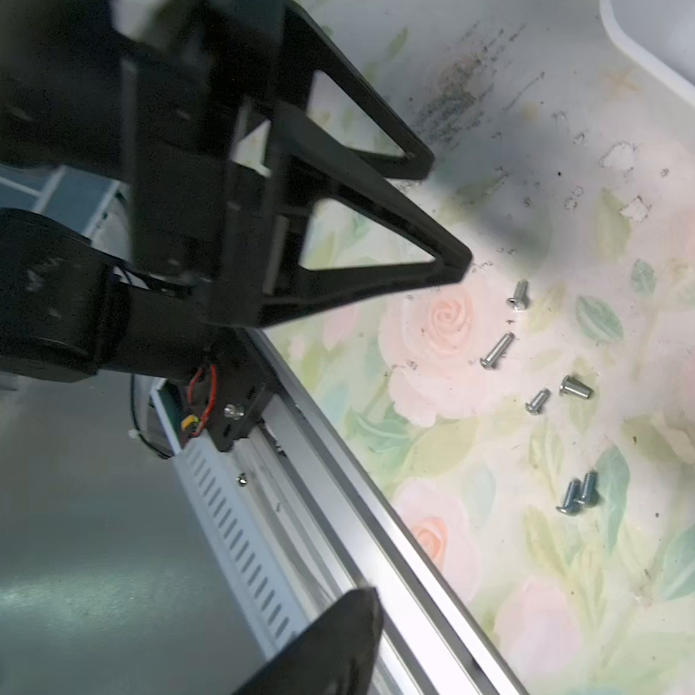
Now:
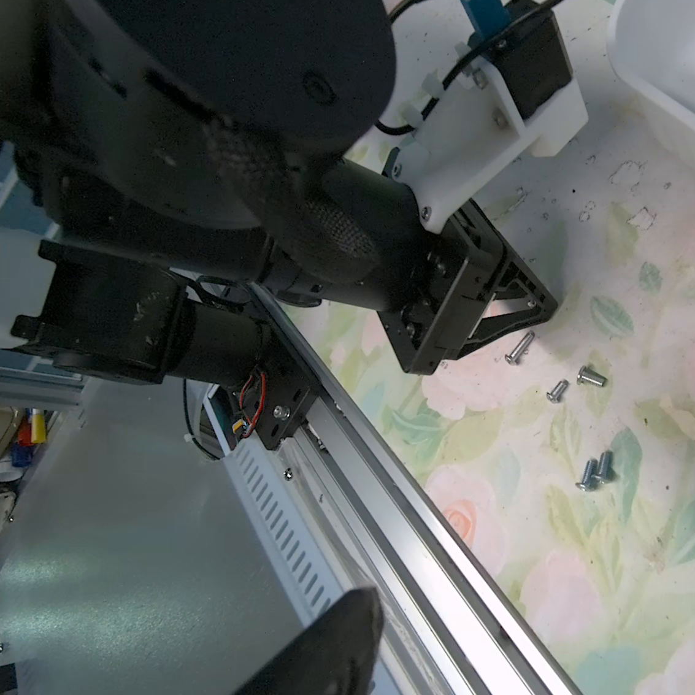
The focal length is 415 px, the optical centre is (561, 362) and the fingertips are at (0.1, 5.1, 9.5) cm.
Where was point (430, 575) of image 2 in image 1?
[397, 596]
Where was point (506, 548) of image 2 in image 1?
[480, 573]
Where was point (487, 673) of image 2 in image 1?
out of view
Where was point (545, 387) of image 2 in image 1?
[524, 397]
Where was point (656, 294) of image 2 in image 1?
[649, 297]
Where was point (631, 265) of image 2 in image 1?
[622, 263]
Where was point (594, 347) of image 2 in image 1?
[579, 353]
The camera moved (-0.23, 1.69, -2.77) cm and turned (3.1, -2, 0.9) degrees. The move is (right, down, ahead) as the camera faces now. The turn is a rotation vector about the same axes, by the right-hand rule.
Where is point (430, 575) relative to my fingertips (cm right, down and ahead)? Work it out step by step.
Same point in image 1: (397, 596)
Lens distortion: small
Without the rotation = (397, 596) rotated by (-3.1, 2, -0.9) degrees = (412, 626)
Shift in y = 626 - 575 = 51 px
Pixels from centre = 626 - 362 = 264 px
Depth = (focal length · move down - pixels from centre · move ahead) / shift = (415 · 1.69 - 264 · (-2.77)) / 51 = (701.35 - (-731.28)) / 51 = 1432.63 / 51 = 28.1 cm
Right of the camera ≈ -8.8 cm
Down from the camera ≈ 13.4 cm
Offset = (right, down, depth) - fingertips = (-8.8, 13.4, 28.1) - (0.1, 5.1, 9.5) = (-8.9, 8.3, 18.6) cm
Is that point where the fingertips would close? no
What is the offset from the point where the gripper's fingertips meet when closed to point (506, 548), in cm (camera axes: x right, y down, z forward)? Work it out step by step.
Same point in image 1: (480, 573)
Lens distortion: small
Without the rotation = (480, 573) rotated by (-3.1, 2, -0.9) degrees = (496, 602)
Shift in y = 602 - 548 = 54 px
Pixels from centre = 602 - 362 = 240 px
Depth = (focal length · move down - pixels from centre · move ahead) / shift = (415 · 1.69 - 240 · (-2.77)) / 54 = (701.35 - (-664.8)) / 54 = 1366.15 / 54 = 25.3 cm
Right of the camera ≈ -3.4 cm
Down from the camera ≈ 10.6 cm
Offset = (right, down, depth) - fingertips = (-3.4, 10.6, 25.3) - (0.1, 5.1, 9.5) = (-3.5, 5.5, 15.8) cm
Is that point where the fingertips would close? no
